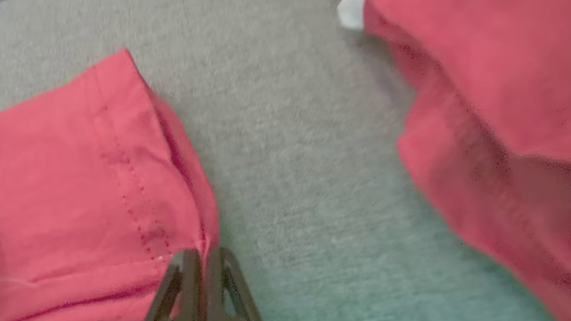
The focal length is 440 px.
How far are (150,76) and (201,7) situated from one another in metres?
0.043

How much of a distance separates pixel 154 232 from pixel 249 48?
81 millimetres

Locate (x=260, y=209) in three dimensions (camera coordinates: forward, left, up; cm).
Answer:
(12.2, 0.7, -1.3)

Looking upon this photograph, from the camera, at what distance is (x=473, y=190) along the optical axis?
103mm

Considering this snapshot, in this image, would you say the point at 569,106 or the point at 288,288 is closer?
the point at 569,106

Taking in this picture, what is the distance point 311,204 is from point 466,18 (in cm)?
5.3

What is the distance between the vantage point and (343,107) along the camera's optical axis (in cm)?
14.3

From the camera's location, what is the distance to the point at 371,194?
122 millimetres

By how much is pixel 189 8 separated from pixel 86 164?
9.1cm

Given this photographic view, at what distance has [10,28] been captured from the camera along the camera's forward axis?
21.3 centimetres

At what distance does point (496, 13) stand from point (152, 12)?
0.462 feet

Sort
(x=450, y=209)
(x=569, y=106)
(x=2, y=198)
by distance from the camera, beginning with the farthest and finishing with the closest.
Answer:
(x=2, y=198), (x=450, y=209), (x=569, y=106)

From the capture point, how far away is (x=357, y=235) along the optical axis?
0.115 meters

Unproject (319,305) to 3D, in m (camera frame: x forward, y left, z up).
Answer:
(0.104, -0.008, -0.034)

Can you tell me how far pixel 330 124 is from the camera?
13.8 centimetres

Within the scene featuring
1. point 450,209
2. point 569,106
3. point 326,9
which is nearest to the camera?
point 569,106

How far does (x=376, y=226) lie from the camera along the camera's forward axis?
0.116 m

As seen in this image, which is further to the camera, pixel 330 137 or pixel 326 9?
pixel 326 9

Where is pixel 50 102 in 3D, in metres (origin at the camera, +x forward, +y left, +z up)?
(0.147, 0.082, 0.021)

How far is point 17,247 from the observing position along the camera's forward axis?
11.5cm

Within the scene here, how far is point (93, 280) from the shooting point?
0.354 ft

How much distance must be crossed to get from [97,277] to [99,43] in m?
0.115

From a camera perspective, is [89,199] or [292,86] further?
[292,86]
